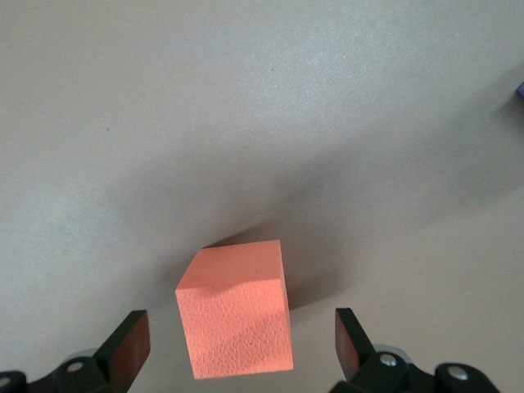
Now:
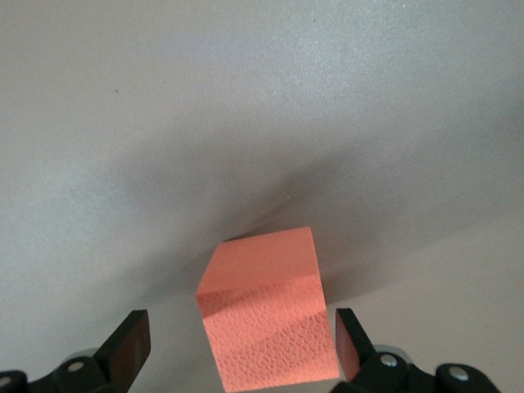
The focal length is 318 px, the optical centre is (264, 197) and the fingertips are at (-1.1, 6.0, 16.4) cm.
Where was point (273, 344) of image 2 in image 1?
[239, 337]
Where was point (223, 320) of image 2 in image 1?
[198, 313]
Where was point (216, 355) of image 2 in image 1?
[189, 344]
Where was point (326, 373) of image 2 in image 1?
[282, 365]
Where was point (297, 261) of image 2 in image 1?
[264, 267]
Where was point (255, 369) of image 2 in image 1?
[222, 359]
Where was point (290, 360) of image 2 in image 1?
[252, 352]
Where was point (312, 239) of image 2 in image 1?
[280, 249]
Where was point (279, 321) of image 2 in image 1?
[245, 317]
